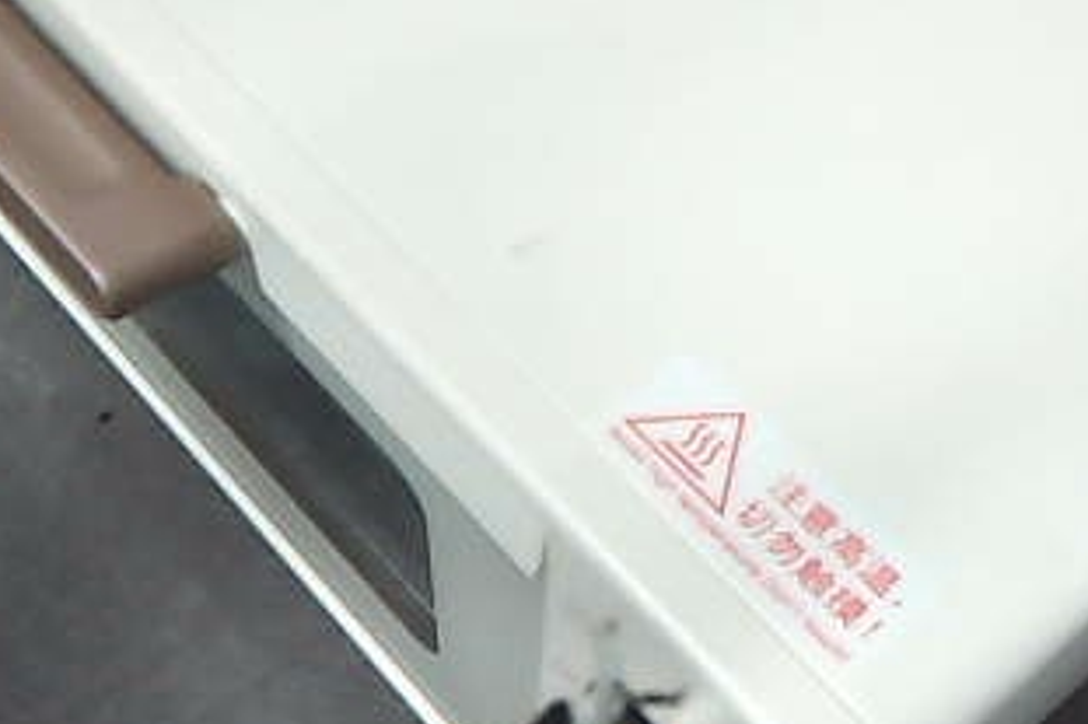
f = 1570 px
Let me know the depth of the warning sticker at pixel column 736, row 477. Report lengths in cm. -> The warning sticker at pixel column 736, row 477 has a depth from the camera of 23.3 cm.
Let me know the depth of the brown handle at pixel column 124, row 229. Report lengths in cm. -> The brown handle at pixel column 124, row 229 has a depth from the camera of 26.3 cm.
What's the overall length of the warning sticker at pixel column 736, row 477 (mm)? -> Measured along its longest side, the warning sticker at pixel column 736, row 477 is about 51 mm.
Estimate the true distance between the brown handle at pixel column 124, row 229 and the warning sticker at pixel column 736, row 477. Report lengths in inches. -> The distance of the brown handle at pixel column 124, row 229 from the warning sticker at pixel column 736, row 477 is about 4.4 in.
